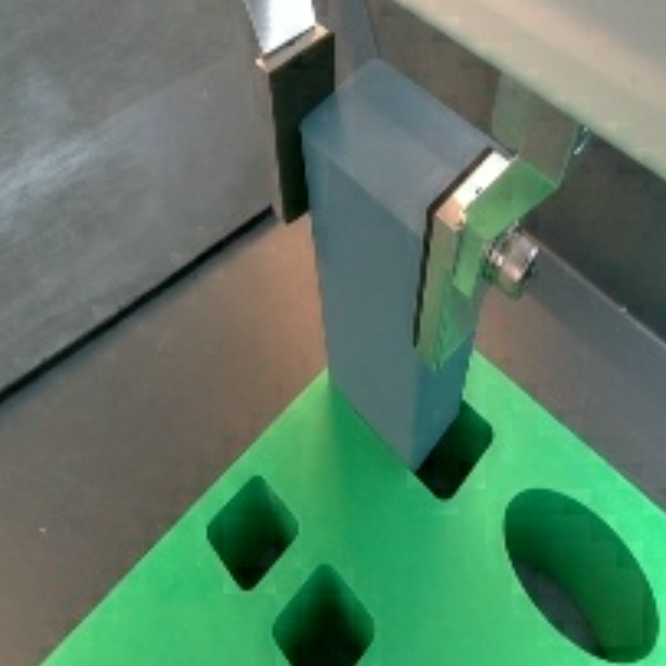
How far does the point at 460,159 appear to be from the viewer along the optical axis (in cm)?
12.7

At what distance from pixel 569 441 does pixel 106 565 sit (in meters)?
0.208

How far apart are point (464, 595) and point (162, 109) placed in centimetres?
27.9

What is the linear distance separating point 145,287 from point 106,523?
11.4 cm

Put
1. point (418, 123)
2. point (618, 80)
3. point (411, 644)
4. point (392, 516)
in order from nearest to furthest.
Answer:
1. point (618, 80)
2. point (418, 123)
3. point (411, 644)
4. point (392, 516)

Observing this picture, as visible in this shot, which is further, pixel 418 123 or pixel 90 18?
pixel 90 18

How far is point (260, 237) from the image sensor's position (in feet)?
1.135

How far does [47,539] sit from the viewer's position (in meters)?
0.243

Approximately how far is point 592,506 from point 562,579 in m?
0.040

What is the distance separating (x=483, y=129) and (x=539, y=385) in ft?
0.461

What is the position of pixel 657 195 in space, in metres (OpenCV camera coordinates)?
(0.175, -0.056, 0.272)

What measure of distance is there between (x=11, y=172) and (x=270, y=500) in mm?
215

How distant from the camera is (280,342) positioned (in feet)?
0.980

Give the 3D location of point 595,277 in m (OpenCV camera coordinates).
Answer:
(0.160, -0.025, 0.308)

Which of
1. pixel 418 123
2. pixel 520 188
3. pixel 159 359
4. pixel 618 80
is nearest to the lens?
pixel 618 80

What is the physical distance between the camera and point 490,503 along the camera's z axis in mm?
189

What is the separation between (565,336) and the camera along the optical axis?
291 millimetres

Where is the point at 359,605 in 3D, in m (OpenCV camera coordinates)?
(0.009, 0.071, 0.175)

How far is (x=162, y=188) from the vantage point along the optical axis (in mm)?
325

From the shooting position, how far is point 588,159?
29.4 centimetres

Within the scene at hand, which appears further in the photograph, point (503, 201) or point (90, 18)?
point (90, 18)

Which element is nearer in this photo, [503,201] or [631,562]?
[503,201]

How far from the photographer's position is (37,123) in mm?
300
